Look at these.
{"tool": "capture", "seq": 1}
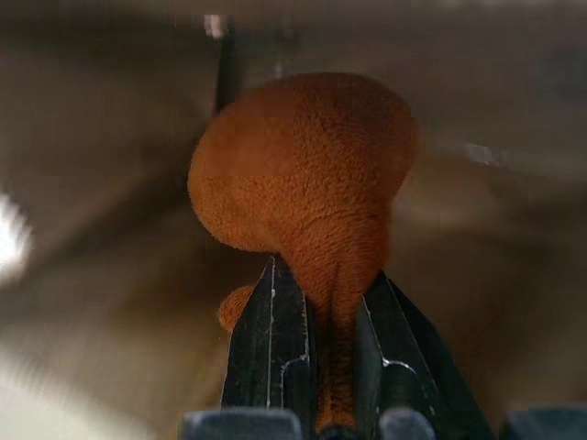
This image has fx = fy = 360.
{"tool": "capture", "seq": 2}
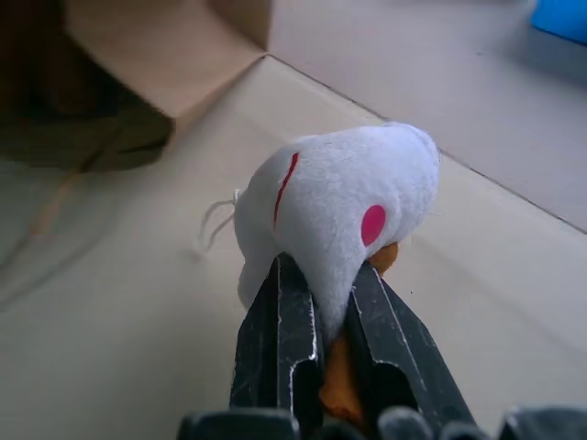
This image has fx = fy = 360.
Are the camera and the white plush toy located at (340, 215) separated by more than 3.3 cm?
yes
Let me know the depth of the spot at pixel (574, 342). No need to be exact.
approximately 14 cm
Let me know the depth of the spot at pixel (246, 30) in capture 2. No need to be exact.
approximately 23 cm
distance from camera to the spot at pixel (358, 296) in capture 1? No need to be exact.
approximately 7 cm
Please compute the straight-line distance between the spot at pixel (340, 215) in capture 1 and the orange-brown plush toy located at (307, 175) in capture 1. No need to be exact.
approximately 1 cm
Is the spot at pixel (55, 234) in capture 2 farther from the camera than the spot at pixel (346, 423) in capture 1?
yes
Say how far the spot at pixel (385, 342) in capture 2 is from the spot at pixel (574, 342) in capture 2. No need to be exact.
approximately 12 cm
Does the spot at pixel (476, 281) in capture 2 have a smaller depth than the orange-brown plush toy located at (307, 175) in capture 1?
no
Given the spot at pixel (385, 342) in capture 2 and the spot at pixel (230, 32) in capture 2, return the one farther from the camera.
the spot at pixel (230, 32) in capture 2
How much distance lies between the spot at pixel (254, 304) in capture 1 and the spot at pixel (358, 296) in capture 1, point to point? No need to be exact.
approximately 2 cm
